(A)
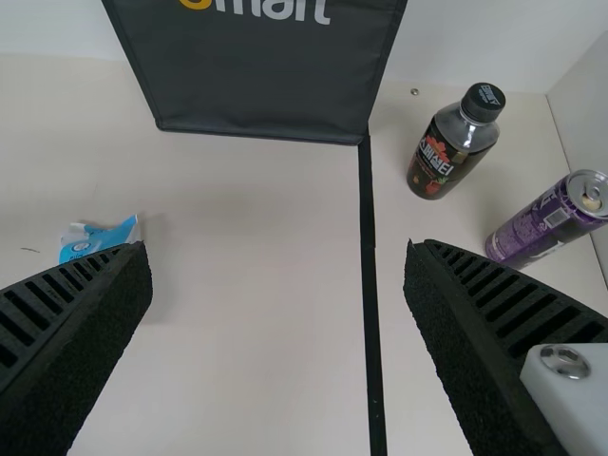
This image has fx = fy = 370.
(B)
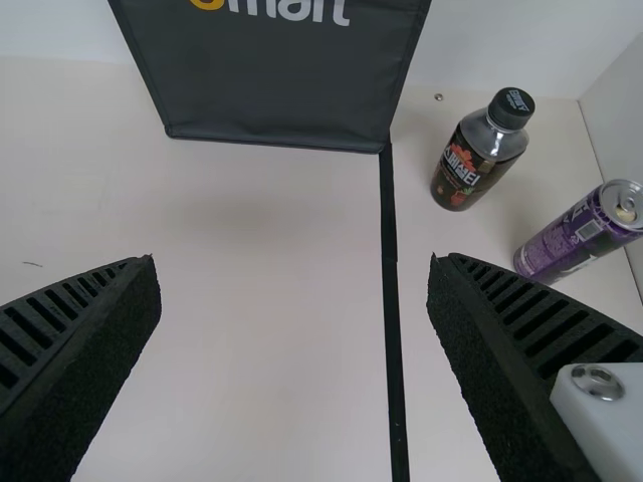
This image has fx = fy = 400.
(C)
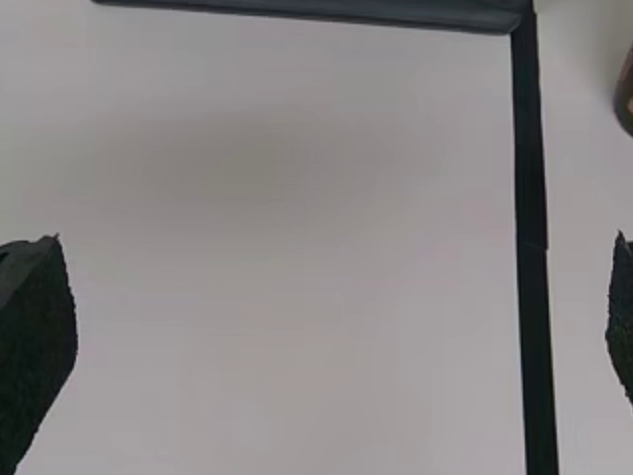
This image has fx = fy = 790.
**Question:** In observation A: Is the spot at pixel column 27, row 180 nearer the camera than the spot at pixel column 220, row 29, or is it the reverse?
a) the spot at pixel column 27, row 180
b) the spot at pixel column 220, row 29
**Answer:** b) the spot at pixel column 220, row 29

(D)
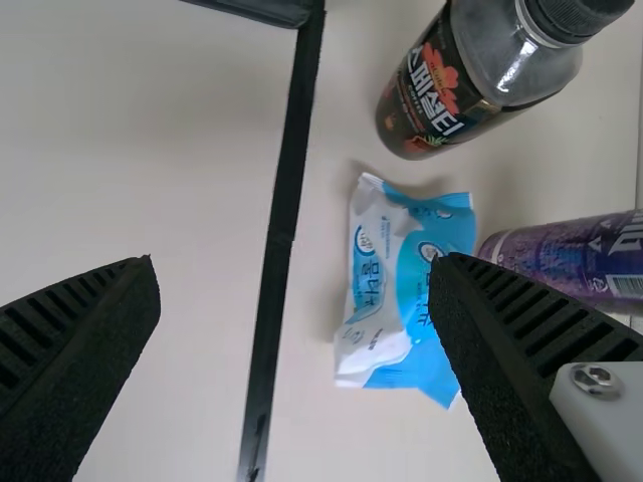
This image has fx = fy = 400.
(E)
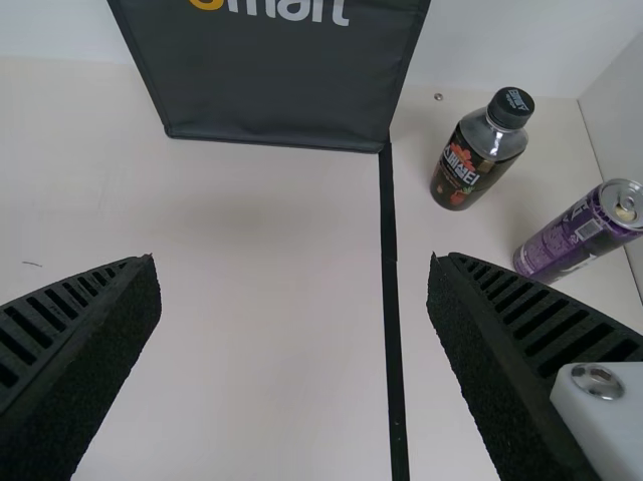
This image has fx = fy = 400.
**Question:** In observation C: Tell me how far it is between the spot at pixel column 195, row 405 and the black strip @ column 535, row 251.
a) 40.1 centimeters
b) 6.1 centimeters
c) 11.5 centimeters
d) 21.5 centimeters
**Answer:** d) 21.5 centimeters

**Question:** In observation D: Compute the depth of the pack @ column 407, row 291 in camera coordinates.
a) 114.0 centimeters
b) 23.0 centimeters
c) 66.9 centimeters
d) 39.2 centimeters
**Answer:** b) 23.0 centimeters

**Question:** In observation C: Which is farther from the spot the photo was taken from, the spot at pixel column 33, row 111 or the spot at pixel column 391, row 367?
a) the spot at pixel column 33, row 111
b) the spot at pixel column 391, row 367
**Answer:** a) the spot at pixel column 33, row 111

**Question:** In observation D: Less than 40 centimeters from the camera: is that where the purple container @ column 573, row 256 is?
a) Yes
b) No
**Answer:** a) Yes

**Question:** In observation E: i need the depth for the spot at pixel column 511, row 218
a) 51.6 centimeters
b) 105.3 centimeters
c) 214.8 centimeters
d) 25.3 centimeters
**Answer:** a) 51.6 centimeters

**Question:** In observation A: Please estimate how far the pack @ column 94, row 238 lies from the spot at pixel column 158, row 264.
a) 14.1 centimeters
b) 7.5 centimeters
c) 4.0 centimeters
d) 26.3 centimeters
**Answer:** b) 7.5 centimeters

